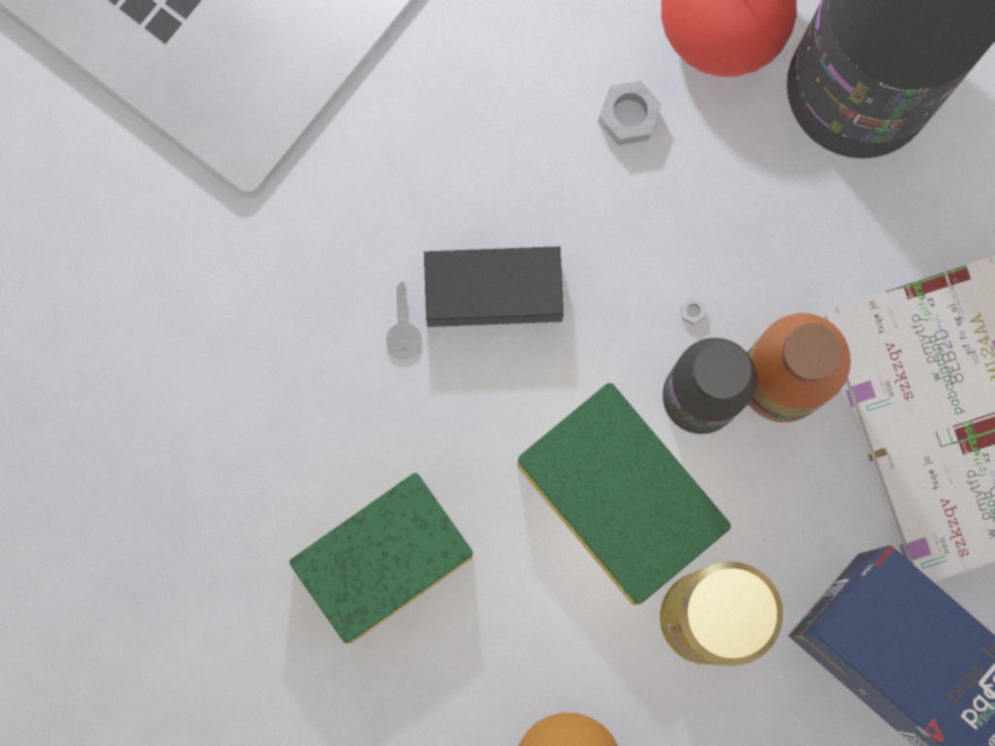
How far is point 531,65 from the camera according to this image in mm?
1255

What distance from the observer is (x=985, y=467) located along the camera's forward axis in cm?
120.3

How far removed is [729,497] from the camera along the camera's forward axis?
4.009ft

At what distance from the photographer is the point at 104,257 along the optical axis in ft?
4.062

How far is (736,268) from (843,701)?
0.842 ft

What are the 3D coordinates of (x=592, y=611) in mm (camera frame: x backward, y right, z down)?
(-1213, 54, 136)

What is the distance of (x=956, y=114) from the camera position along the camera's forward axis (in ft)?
4.109

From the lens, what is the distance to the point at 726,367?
111.8 cm

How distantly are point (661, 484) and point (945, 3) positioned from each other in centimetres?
32.6

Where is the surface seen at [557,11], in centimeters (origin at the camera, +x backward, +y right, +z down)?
(-125.9, 3.5, -21.5)

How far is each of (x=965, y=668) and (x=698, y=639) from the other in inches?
5.82

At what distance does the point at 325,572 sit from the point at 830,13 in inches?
16.09

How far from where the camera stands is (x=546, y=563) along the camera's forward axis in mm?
1216

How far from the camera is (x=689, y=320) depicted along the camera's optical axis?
1.229 meters

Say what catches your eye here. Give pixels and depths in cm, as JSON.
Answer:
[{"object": "bottle", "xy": [709, 386], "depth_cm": 111.7}, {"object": "key", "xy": [403, 329], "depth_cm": 123.0}]
